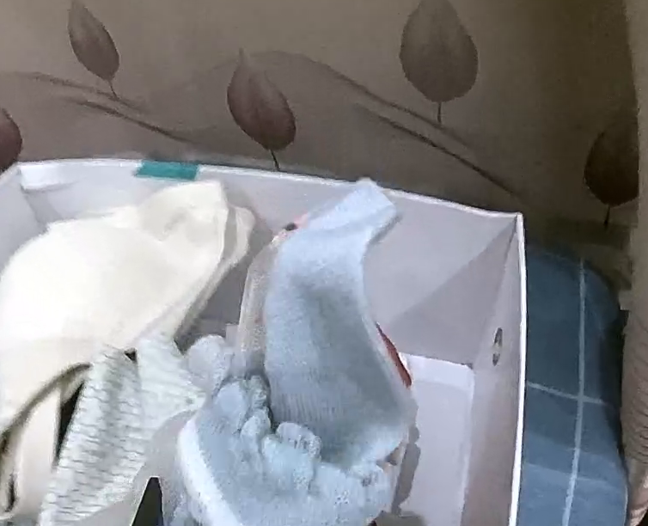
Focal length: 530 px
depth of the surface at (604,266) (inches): 15.3
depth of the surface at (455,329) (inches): 11.5
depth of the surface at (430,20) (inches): 12.2
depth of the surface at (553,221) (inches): 15.8
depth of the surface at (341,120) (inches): 16.0
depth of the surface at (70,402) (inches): 7.0
